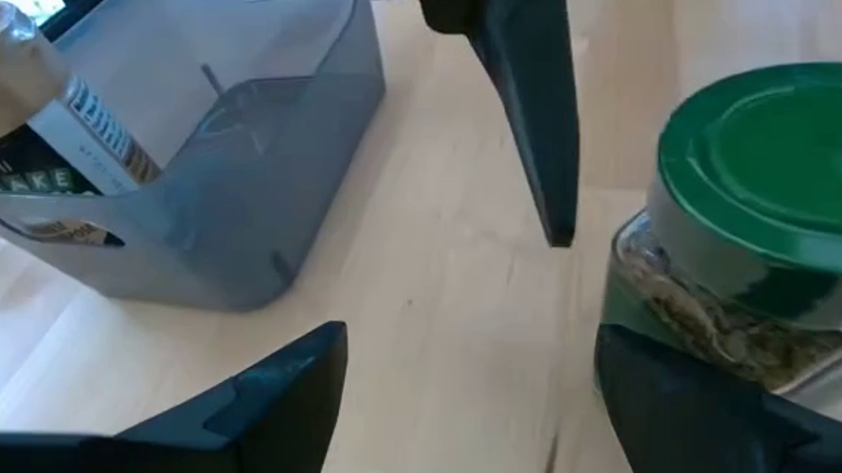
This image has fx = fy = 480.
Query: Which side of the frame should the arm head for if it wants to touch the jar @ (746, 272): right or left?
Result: right
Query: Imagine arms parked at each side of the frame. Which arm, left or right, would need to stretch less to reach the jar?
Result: right
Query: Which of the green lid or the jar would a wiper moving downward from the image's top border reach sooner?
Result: the green lid
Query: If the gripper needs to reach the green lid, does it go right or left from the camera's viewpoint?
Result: right
